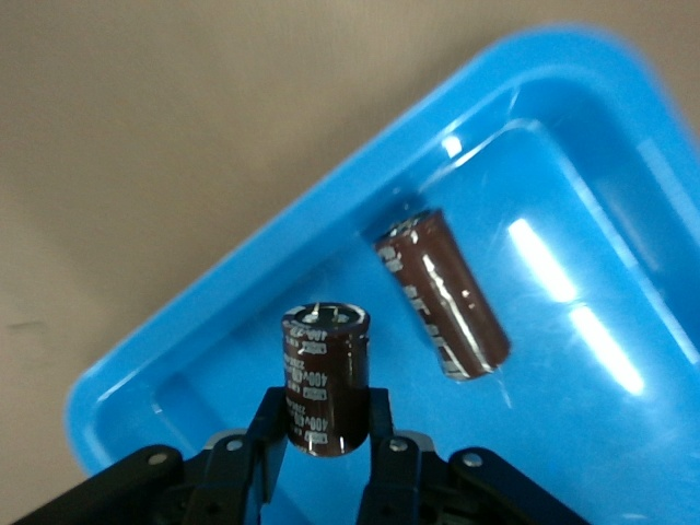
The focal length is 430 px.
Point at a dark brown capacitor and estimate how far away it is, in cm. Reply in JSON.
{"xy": [419, 251], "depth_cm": 14.9}
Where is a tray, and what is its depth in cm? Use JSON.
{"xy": [552, 152], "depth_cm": 16.0}
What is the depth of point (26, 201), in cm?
19.4
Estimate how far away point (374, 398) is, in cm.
14.9
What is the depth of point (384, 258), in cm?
15.6
